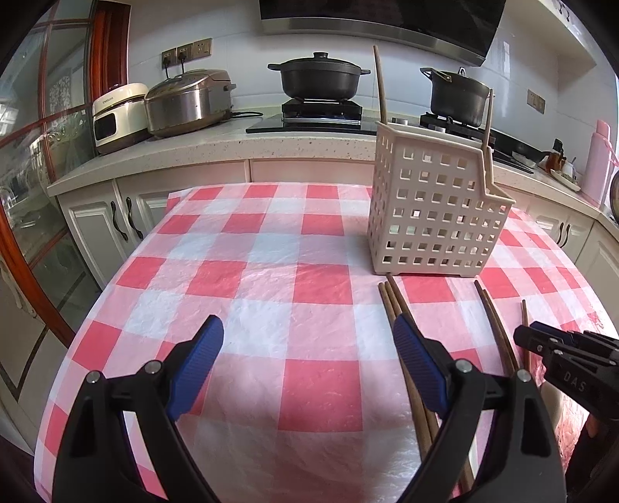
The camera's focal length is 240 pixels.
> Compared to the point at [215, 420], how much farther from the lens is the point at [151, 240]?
17.6 centimetres
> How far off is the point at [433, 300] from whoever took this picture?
21.6 centimetres
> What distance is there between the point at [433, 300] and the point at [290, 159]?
34.9 centimetres
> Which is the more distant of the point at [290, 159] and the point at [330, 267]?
The point at [290, 159]
